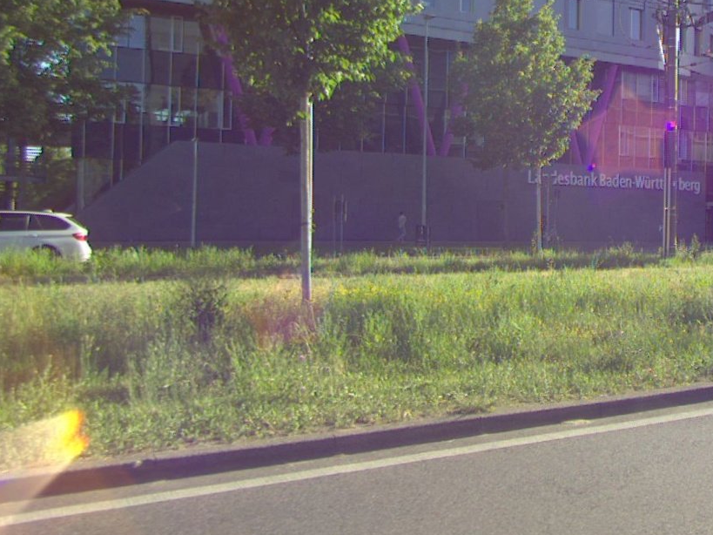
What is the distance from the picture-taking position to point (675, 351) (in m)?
7.56

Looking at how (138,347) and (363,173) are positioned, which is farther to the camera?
(363,173)

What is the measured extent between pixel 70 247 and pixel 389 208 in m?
30.4

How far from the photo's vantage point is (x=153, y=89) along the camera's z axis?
51355mm

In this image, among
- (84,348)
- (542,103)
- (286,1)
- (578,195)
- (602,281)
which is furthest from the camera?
(578,195)

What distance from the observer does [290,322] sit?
26.1 ft

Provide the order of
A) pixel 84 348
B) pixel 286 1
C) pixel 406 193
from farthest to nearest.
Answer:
pixel 406 193, pixel 286 1, pixel 84 348

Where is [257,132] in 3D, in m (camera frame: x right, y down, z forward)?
(-5.20, -7.00, 47.43)

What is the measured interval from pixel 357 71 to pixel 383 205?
39560 millimetres

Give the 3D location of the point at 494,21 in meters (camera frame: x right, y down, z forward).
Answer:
(6.43, -11.05, 39.06)

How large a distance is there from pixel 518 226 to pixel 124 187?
76.5 ft

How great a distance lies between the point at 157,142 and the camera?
47.7 meters

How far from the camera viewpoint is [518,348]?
7.79 meters

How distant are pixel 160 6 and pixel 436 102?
16.5 metres

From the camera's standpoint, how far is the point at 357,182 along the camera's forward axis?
162 feet

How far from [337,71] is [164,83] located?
39.2 metres

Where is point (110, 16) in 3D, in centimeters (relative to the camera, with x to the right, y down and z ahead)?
(-880, -883, 3267)

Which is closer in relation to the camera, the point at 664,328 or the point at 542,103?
the point at 664,328

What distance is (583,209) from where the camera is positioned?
55.3m

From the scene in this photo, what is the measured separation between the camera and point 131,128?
4714 centimetres

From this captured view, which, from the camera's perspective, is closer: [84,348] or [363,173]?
[84,348]

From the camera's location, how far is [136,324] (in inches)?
352

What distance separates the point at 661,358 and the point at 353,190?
42.5 m
